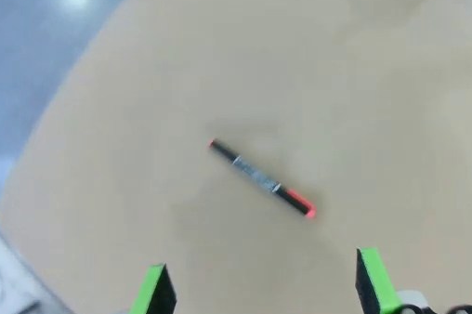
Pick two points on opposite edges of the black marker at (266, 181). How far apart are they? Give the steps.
Actual size ≈ 13.6 cm
Edges: (210, 143), (314, 214)
Size in pixels = √((314 - 210)² + (214 - 143)²) = 126 px
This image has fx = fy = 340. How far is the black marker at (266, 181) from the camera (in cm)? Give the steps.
Distance = focal length × actual size / size in pixels = 340 × 13.6 / 126 = 36.7 cm
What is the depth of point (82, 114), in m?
0.374
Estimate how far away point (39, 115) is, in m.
1.367
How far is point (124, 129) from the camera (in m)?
0.372
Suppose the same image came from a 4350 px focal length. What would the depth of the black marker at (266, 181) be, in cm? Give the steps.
Distance = focal length × actual size / size in pixels = 4350 × 13.6 / 126 = 469.5 cm
